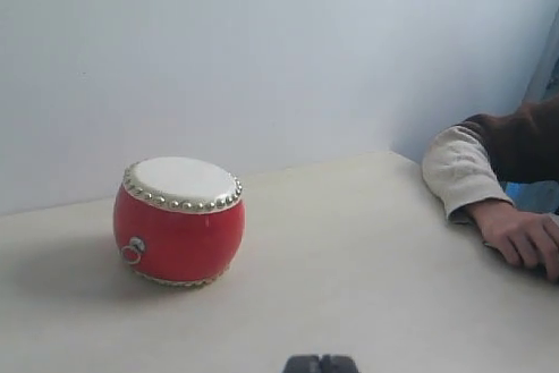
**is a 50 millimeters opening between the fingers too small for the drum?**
Yes.

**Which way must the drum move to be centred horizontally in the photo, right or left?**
Right.

